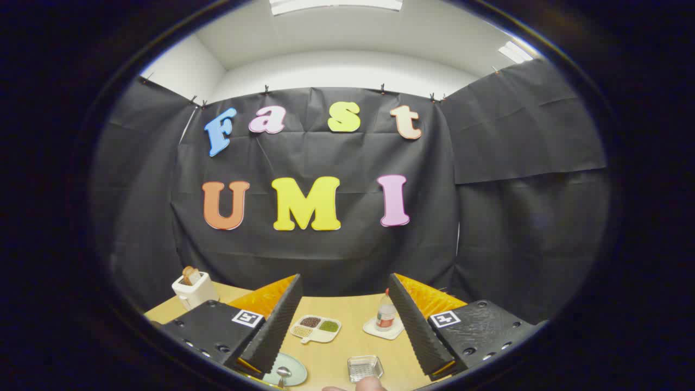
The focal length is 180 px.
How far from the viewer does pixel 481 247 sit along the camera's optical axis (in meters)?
0.710

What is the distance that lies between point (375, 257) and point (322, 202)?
0.420 metres

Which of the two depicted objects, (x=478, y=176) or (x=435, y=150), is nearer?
(x=478, y=176)

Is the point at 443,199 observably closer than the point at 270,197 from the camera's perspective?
No

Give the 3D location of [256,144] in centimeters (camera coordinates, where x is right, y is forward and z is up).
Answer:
(-54.5, 83.3, 35.4)

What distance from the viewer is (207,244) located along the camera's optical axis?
705 millimetres

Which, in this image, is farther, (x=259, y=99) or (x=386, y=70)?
(x=386, y=70)

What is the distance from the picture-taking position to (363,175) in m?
0.897

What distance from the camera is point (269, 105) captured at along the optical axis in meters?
0.876

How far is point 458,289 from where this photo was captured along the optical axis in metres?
0.790

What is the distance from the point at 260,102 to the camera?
2.840ft

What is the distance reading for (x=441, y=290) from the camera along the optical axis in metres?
0.862

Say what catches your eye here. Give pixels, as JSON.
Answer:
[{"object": "wire cutlery holder", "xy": [364, 367]}, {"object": "divided dish", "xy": [316, 328]}, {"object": "light wooden table", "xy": [347, 348]}, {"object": "white coaster", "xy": [383, 329]}, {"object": "pale plate", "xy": [296, 376]}, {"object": "white toaster", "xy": [194, 289]}]

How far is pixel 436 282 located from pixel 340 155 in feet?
3.388

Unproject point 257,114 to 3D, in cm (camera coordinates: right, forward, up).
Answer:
(-60.1, 85.4, 60.6)

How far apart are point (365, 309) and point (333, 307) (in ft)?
0.448

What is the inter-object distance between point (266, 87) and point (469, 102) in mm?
1338

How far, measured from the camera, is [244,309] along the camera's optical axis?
6.5cm
